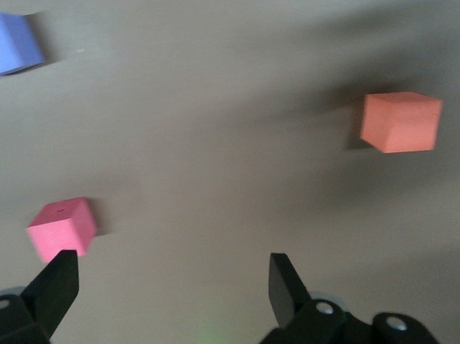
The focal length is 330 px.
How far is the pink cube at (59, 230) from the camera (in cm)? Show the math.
Real span ~ 9.0 cm
Edges: (30, 237), (95, 223)
Apparent span = sqrt((95 - 30)**2 + (237 - 223)**2) = 66 px
Depth = focal length * real span / apparent span = 330 * 9.0 / 66 = 45.0 cm
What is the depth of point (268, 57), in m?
0.414
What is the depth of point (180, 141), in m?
0.450
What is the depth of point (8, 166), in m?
0.457
